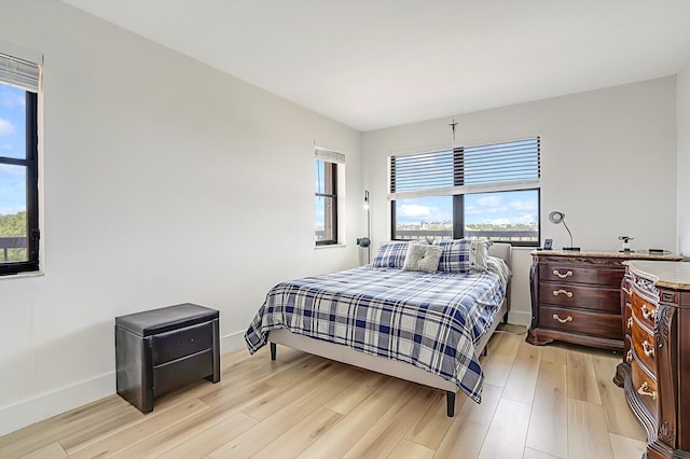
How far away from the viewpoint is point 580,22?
2318mm

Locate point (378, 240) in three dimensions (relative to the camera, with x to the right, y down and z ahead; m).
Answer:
(0.50, 0.17, 4.99)

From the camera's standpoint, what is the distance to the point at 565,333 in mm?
3176

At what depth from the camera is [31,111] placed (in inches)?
83.1

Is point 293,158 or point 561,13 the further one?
point 293,158

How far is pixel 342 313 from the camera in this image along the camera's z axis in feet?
8.08

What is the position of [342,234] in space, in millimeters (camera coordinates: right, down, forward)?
(-38, 68, 4738)

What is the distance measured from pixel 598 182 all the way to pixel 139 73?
4.32 m

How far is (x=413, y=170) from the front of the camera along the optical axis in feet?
15.6

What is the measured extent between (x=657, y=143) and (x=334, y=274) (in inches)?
132

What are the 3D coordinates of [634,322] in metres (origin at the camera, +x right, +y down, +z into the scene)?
(1.74, 0.56, 2.04)

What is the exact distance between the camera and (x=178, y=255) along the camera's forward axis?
2785 millimetres

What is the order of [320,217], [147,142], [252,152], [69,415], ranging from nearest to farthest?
[69,415] → [147,142] → [252,152] → [320,217]

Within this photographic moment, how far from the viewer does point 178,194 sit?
9.15ft

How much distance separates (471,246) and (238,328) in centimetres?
250

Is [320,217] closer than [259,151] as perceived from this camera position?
No

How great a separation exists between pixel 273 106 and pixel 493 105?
98.6 inches

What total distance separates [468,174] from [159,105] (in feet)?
11.3

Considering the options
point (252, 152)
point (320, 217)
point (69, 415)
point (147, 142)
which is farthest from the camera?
point (320, 217)

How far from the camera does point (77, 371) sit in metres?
2.21

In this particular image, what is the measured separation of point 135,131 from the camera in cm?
251

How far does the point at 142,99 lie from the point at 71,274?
133 cm

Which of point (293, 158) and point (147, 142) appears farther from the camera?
point (293, 158)
